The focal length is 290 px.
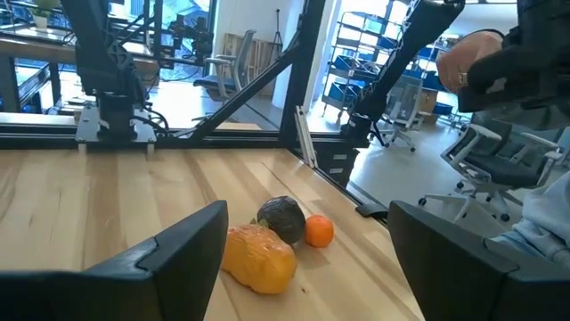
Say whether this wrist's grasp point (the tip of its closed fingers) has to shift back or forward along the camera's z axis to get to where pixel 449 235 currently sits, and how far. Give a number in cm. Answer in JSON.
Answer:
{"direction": "back", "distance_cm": 3.5}

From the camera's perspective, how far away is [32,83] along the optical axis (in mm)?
1964

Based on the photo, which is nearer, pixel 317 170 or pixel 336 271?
pixel 336 271

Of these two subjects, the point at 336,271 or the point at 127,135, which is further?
the point at 127,135

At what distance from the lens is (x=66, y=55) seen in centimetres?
147.6

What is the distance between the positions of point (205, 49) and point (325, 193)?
1.92 meters

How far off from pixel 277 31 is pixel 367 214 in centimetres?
417.4

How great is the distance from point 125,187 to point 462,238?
447mm

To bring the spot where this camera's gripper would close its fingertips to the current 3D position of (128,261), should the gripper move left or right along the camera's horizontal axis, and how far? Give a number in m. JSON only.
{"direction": "left", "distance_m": 0.043}

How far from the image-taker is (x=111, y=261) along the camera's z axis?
0.06 m

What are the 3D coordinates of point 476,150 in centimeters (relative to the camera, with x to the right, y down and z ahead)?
(140.2, -10.0, 211.9)

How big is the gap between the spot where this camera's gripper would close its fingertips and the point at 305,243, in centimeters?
28.5

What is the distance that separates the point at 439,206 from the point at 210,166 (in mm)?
2542

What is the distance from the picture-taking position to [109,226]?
0.34 m

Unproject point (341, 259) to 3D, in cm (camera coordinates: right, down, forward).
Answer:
(7.0, 12.1, 36.6)

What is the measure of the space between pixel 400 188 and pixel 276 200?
2602mm

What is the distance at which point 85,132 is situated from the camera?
504 millimetres

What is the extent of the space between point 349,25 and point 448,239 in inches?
196.62

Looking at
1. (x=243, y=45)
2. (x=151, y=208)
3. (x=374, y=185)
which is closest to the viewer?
(x=151, y=208)

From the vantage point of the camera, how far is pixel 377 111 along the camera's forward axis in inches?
30.26

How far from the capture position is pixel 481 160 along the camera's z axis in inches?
79.49

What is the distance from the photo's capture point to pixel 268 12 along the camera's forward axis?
4017 millimetres

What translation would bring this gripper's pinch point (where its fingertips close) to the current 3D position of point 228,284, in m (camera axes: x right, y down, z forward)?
(-0.070, 0.105, 0.185)

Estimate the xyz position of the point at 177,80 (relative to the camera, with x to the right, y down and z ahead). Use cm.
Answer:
(-127.1, -96.6, 334.7)

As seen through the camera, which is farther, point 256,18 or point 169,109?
point 256,18

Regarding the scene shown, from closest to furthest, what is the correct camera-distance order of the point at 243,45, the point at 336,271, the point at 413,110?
the point at 336,271 → the point at 243,45 → the point at 413,110

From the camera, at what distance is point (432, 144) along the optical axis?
4360 mm
